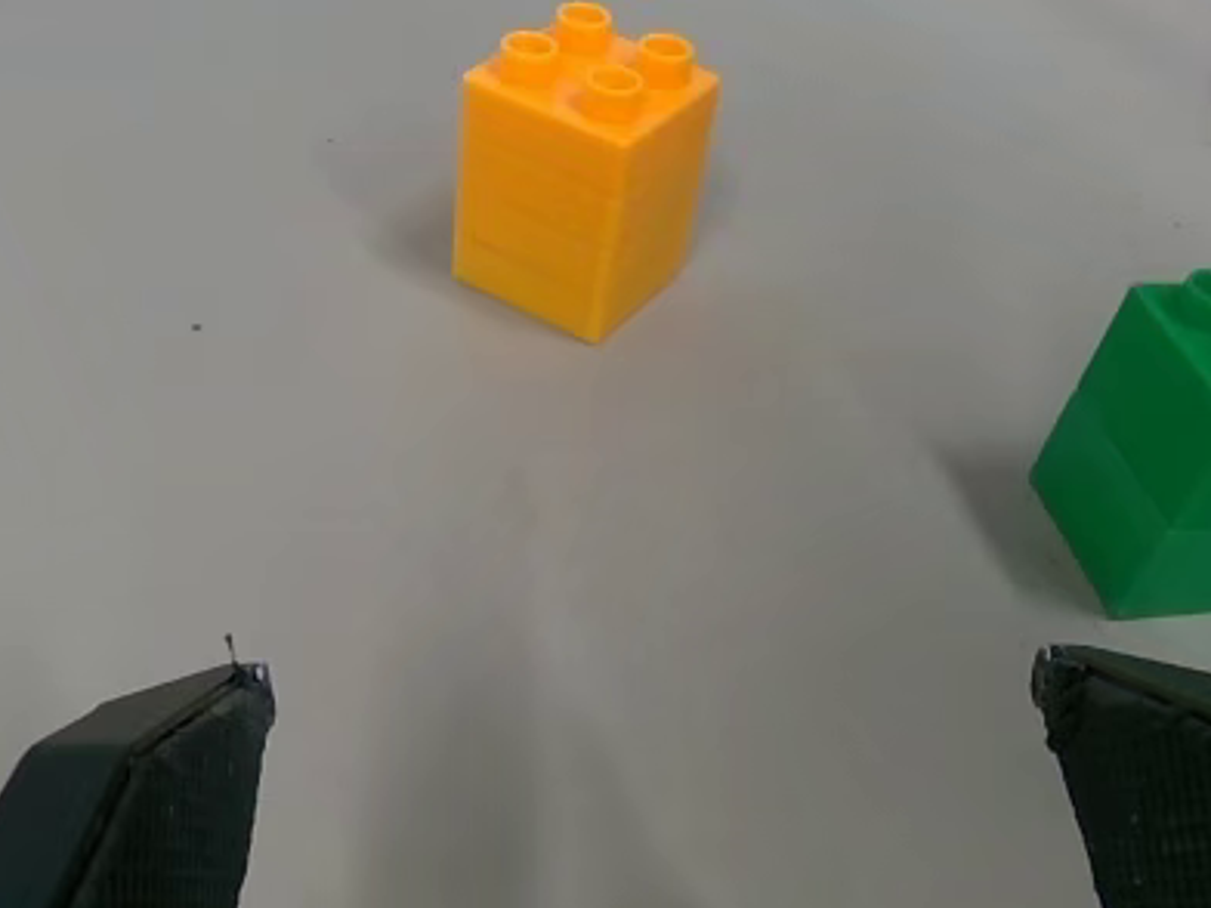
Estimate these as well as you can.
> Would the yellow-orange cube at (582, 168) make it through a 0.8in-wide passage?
No.
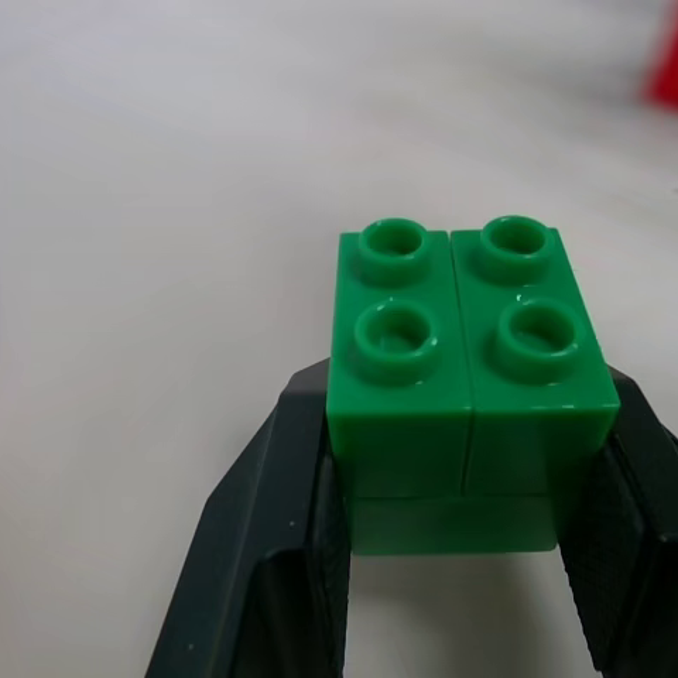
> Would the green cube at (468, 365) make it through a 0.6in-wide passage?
No.
